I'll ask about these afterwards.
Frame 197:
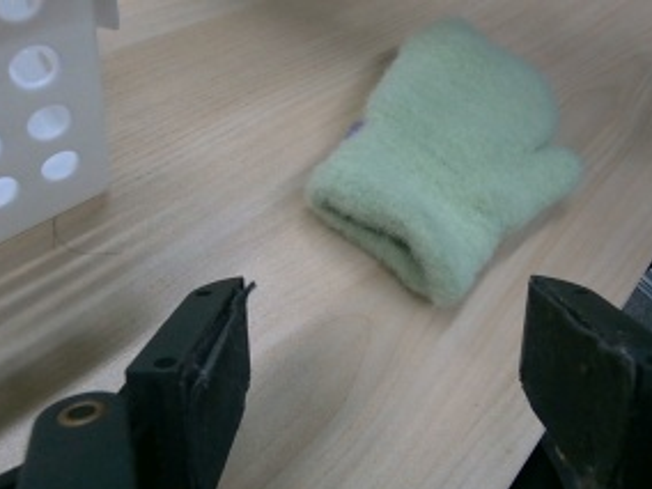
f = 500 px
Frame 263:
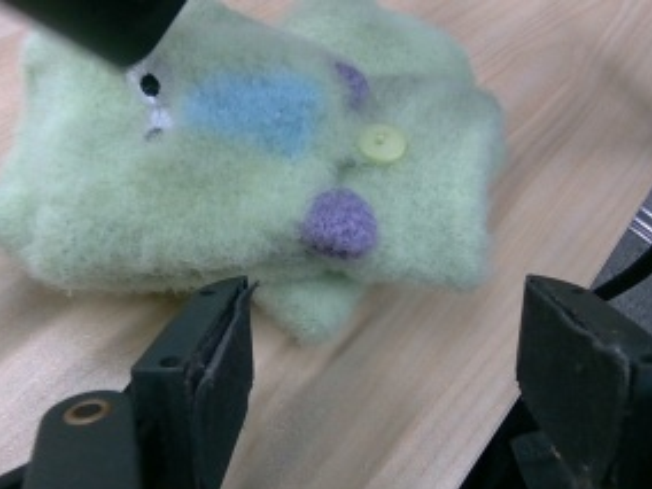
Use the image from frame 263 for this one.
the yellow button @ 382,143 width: 1.2cm
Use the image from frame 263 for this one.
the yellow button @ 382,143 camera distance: 12.9cm
